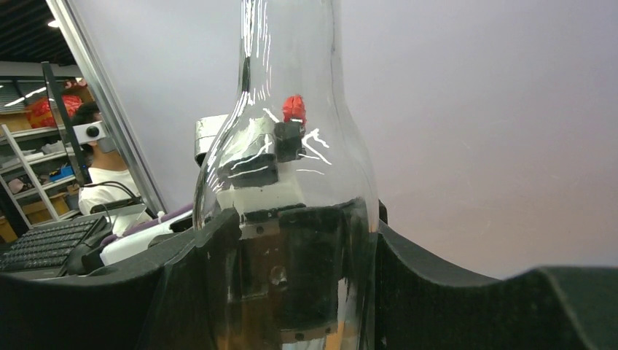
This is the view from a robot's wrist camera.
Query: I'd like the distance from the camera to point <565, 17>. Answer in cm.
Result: Looks like 51.5 cm.
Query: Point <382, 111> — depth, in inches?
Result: It's roughly 23.6 in from the lens.
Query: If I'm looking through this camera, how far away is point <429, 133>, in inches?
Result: Its depth is about 23.6 in.
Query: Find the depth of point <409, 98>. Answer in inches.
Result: I'd say 23.1 in.
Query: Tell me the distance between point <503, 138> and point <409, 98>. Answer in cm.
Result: I get 19.0 cm.
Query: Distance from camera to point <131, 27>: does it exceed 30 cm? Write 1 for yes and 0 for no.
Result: 1
